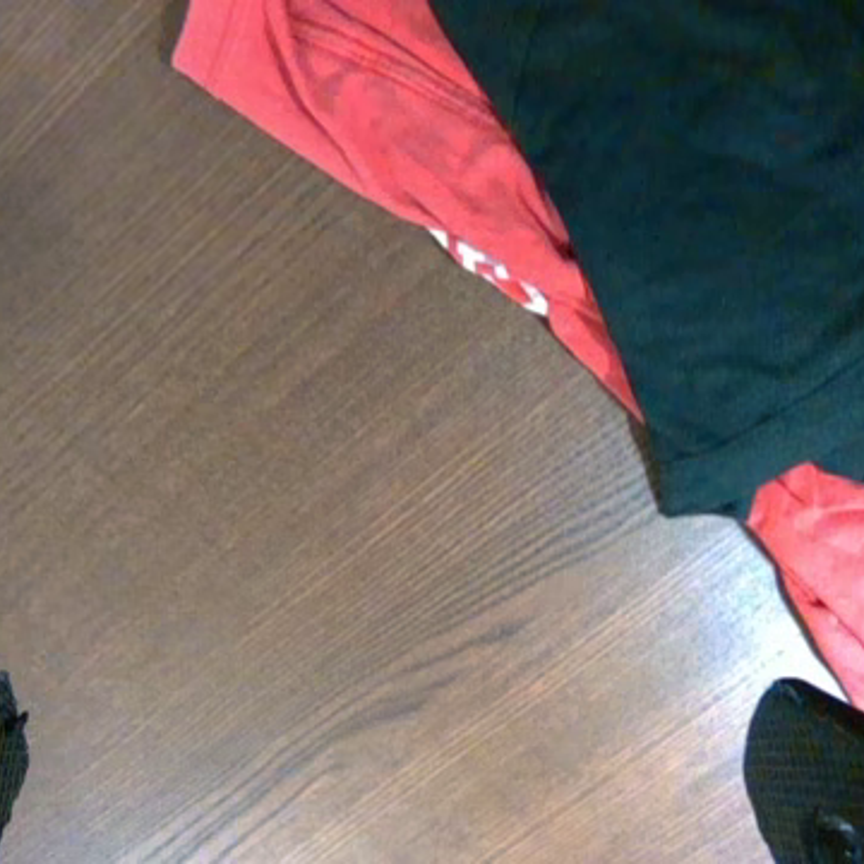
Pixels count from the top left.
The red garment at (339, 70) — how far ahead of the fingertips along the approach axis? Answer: 9.6 in
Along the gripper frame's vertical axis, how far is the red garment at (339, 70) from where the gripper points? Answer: up: 2.9 in
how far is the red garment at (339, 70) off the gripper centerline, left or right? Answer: left: 0.7 in
